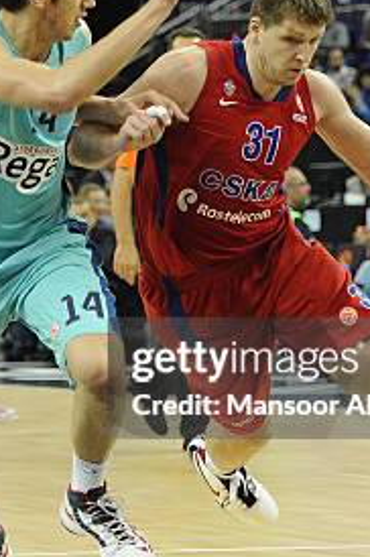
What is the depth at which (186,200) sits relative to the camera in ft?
21.2

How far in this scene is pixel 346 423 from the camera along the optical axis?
11.6 metres

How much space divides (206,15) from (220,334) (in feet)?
43.1

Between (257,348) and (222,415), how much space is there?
26 cm

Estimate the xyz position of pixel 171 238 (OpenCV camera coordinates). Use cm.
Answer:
(-4, -12, 659)

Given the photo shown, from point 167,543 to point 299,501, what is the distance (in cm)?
133

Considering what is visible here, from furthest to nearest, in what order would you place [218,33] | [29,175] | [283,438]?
[218,33] > [283,438] > [29,175]

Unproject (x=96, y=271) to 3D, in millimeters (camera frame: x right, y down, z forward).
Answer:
(-243, -20, 5899)

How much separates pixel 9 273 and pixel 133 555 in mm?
866

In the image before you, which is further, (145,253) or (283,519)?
(283,519)

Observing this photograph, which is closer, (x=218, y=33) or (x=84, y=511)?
(x=84, y=511)

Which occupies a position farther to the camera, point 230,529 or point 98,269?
point 230,529

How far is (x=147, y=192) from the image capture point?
6547 mm

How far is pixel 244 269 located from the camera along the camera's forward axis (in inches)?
260

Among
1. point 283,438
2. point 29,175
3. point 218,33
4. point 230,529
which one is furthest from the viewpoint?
point 218,33

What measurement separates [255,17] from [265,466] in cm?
403

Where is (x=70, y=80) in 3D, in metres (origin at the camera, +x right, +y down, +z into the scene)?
(-0.29, -0.50, 5.36)

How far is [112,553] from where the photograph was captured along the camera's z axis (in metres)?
6.02

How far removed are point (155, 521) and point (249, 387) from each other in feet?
4.81

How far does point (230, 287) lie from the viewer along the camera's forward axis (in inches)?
262

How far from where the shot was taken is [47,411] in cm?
1262

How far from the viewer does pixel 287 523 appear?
7.84 m

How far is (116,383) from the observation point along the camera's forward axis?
579 centimetres
